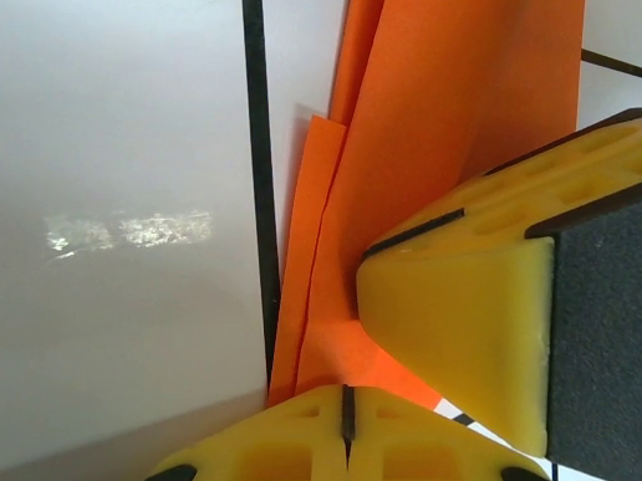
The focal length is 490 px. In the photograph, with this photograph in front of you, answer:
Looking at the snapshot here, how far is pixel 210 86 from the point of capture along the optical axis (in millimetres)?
79

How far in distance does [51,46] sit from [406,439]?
0.238ft

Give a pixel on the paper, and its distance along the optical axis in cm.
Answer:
[443, 81], 10.9 cm

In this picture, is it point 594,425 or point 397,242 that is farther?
point 397,242

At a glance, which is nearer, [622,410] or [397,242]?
[622,410]

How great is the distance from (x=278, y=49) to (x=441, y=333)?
5.6 cm

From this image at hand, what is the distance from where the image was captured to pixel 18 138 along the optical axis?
6.4cm

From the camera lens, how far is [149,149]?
7.4 centimetres

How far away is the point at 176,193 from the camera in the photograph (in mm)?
77

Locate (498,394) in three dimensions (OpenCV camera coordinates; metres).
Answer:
(0.027, 0.023, 0.074)

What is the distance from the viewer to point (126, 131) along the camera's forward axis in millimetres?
72

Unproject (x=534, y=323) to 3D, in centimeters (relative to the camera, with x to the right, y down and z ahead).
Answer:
(3.0, 1.2, 6.7)

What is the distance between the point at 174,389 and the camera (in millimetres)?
78

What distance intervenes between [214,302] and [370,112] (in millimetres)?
47

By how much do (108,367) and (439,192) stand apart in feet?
0.25

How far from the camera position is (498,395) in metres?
0.07

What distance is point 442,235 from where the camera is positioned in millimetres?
85
